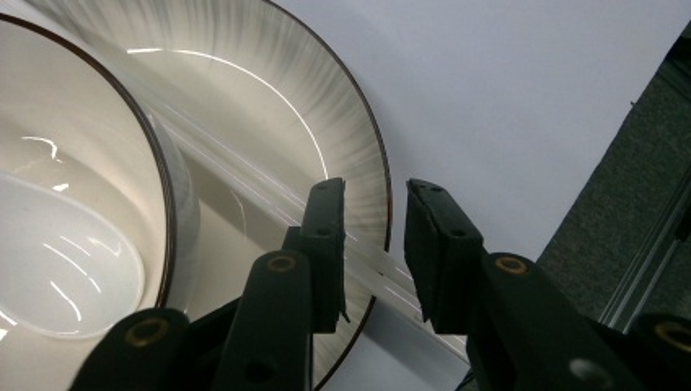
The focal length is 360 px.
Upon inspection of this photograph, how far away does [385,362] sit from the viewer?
15.7cm

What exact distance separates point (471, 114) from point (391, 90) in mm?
42

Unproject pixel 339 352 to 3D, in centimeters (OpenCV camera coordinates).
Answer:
(-0.2, 5.7, 12.7)

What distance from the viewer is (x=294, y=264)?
0.070 metres

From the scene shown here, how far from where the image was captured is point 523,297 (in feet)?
0.202

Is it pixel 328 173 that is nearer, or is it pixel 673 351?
pixel 673 351

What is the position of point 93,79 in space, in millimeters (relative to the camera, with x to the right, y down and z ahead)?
(-71, -33, 100)

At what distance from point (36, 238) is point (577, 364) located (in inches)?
5.93

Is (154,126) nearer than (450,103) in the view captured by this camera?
Yes

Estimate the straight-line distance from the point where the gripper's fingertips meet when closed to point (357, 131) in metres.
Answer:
0.042

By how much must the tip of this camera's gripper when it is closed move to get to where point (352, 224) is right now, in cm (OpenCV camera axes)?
(-0.6, 0.5, 3.2)

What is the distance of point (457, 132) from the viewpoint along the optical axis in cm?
17.3

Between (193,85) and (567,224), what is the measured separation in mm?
960

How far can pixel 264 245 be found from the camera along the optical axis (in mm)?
148

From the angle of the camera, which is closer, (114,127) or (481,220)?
(114,127)

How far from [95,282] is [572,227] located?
1.000 metres

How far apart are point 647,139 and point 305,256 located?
3.883 feet

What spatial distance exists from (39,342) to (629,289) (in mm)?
1137

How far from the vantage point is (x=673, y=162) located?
927mm

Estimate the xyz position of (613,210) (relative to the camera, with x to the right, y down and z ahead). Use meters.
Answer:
(0.684, 0.040, 0.895)

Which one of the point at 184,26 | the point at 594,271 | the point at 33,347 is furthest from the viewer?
the point at 594,271

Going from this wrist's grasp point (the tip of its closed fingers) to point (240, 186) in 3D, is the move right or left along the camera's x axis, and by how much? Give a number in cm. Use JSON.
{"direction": "left", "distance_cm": 5.1}

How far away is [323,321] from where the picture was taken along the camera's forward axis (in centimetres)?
7.6

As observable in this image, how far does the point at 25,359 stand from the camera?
0.121 m

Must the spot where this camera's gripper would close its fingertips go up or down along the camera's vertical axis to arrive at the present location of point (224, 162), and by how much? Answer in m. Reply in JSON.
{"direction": "up", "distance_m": 0.020}

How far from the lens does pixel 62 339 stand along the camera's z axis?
4.83 inches

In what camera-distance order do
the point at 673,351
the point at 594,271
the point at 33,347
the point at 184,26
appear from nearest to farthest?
the point at 673,351
the point at 33,347
the point at 184,26
the point at 594,271
